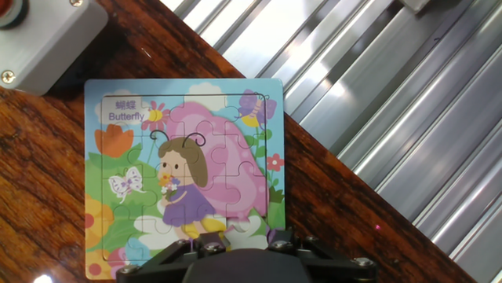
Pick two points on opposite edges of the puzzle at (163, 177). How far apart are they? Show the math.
True size ≈ 14.7 cm
Opposite edges: (85, 179), (283, 176)
Apparent size = sqrt((283 - 85)^2 + (179 - 176)^2) = 198 px
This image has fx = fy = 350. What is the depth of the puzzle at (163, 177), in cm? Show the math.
Distance = focal length * true size / apparent size = 350 * 14.7 / 198 = 26.0 cm
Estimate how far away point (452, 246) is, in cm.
27.4
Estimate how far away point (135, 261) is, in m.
0.263
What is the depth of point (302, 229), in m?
0.270
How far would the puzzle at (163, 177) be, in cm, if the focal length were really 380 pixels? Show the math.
Distance = focal length * true size / apparent size = 380 * 14.7 / 198 = 28.2 cm
